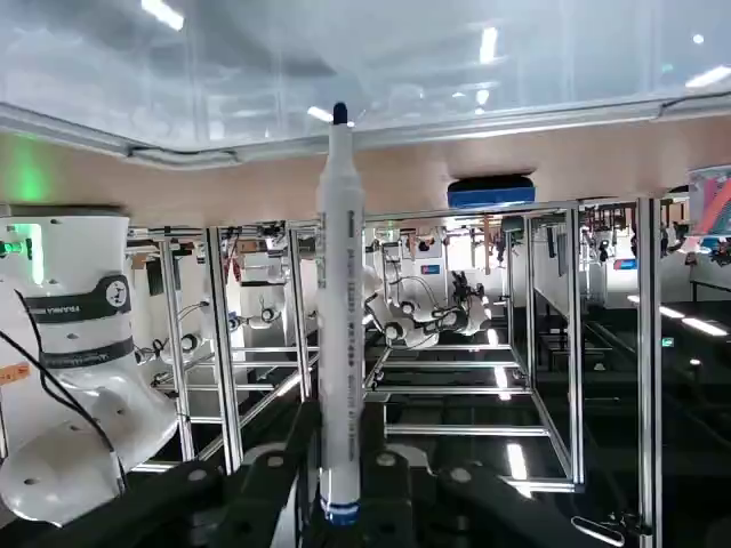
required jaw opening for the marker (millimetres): 13
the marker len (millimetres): 131
